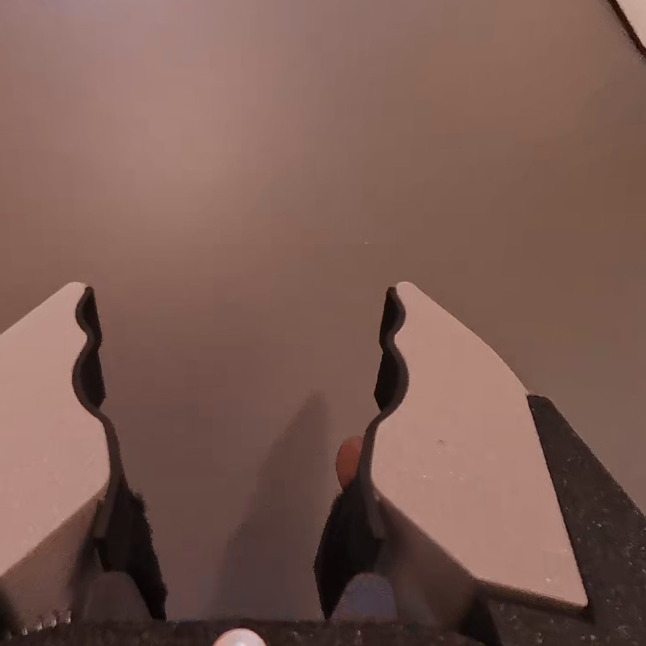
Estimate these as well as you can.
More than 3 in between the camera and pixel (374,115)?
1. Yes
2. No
1.

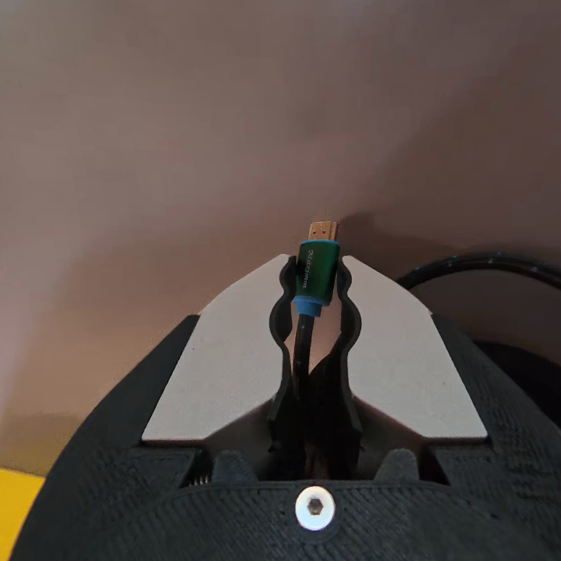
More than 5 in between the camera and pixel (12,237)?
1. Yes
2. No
1.

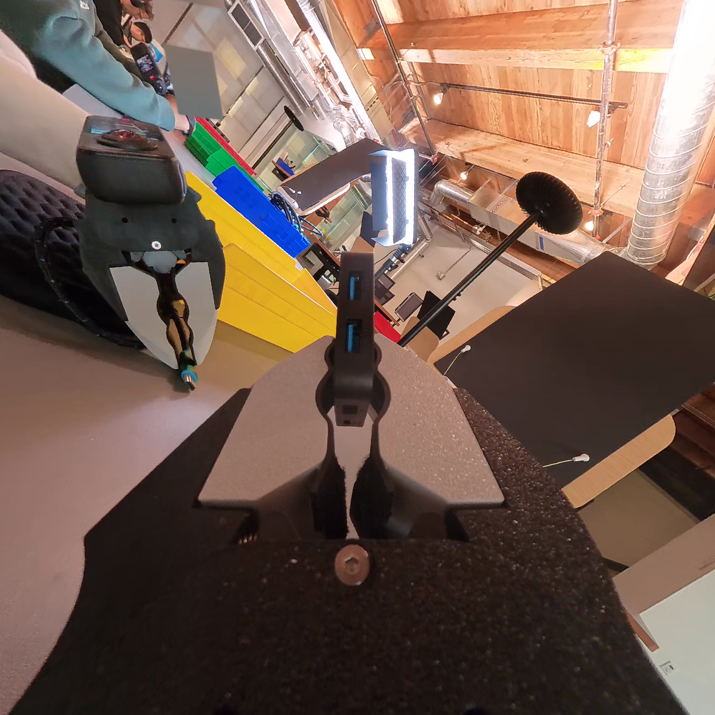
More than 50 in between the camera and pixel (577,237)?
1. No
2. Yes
2.

